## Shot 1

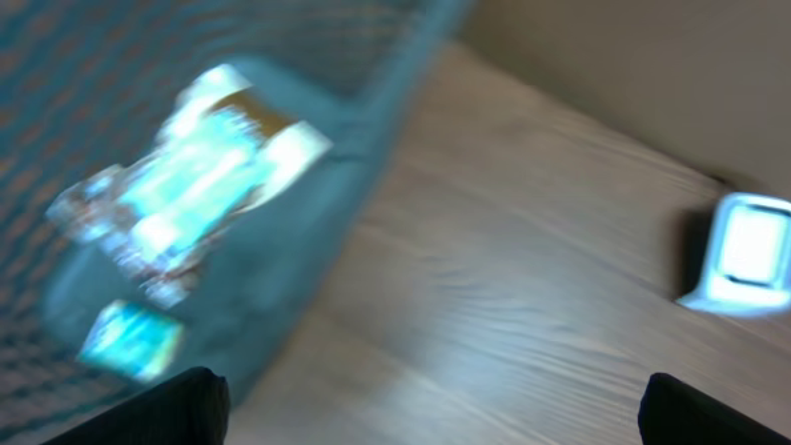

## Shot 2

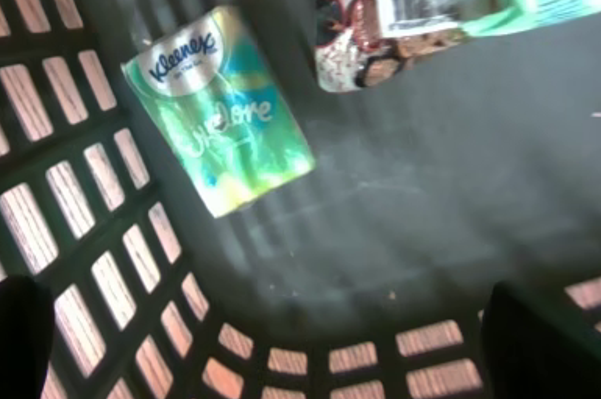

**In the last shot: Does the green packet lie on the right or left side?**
left

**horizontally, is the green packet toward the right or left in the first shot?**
left

